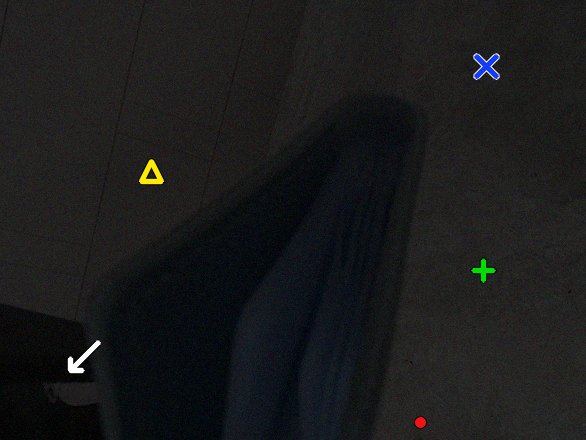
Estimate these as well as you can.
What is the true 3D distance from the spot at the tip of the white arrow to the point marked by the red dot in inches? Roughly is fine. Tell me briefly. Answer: The distance is about 11 inches.
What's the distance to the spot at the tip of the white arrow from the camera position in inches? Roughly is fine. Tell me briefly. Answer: Roughly 5 inches from the viewpoint.
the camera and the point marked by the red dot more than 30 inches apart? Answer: nope
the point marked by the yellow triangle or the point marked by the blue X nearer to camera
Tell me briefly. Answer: It's the point marked by the blue X.
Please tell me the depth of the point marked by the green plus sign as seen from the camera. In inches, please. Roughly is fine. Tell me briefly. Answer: That's 14 inches.
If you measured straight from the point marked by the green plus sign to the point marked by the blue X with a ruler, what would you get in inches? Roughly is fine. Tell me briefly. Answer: Roughly 5 inches in a straight line.
